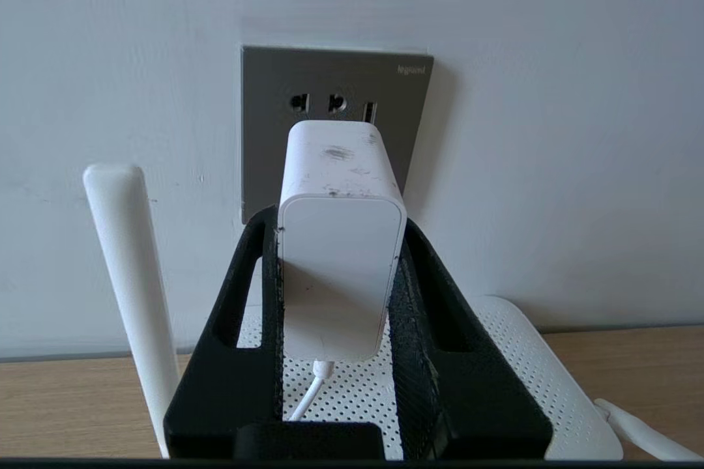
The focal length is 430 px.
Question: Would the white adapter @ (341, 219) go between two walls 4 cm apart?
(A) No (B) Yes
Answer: B

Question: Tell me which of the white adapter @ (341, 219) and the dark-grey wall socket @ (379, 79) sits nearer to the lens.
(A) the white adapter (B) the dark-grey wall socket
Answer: A

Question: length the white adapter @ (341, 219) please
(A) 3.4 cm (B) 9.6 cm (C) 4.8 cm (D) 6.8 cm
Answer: D

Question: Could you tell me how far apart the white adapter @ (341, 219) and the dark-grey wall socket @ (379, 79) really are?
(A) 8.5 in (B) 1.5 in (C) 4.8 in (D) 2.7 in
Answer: C

